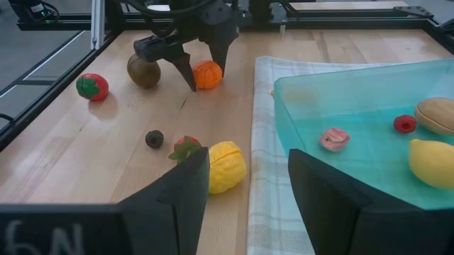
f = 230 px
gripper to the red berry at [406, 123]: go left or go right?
Right
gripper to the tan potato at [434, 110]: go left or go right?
Right
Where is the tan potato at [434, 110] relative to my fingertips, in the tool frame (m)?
Right by 0.242 metres, down by 0.025 metres, forward by 0.169 metres
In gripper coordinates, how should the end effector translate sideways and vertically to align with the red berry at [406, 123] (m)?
Right by 0.216 metres, down by 0.043 metres
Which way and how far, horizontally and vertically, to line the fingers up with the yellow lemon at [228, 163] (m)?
Left by 0.009 metres, down by 0.063 metres
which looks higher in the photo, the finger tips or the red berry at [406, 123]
The red berry at [406, 123]
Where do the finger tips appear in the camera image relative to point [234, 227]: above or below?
Above
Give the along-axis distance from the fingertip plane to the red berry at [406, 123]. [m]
0.173 metres
